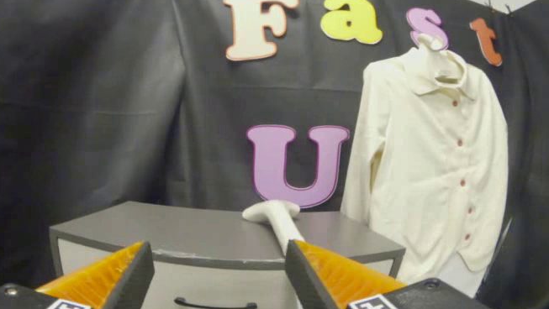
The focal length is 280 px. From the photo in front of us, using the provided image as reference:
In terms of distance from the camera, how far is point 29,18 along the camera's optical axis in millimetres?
289

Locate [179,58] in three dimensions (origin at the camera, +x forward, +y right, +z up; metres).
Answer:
(0.784, -0.295, 0.350)

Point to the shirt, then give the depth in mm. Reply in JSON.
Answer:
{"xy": [434, 169], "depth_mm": 499}

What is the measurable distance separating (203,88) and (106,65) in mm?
336

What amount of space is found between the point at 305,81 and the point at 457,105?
0.484m

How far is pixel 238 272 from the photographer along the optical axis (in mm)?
315

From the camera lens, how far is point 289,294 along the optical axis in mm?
321

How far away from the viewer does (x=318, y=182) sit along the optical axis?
84.9 centimetres

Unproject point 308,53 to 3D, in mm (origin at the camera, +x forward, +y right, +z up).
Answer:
(852, 125, 378)

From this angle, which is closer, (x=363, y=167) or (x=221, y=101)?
(x=363, y=167)

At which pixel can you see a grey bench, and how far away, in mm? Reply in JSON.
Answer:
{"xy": [186, 232], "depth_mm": 409}

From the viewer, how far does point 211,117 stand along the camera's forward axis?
2.746ft

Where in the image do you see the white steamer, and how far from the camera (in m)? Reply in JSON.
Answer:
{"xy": [277, 217], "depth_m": 0.416}

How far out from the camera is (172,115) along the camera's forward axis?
29.01 inches

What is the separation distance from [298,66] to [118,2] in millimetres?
598

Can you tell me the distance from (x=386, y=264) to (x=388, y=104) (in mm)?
342

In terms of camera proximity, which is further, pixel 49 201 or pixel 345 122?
pixel 345 122

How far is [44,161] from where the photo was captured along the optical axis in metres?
0.394

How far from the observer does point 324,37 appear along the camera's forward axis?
85.8cm

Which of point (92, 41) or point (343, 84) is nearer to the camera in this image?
point (92, 41)
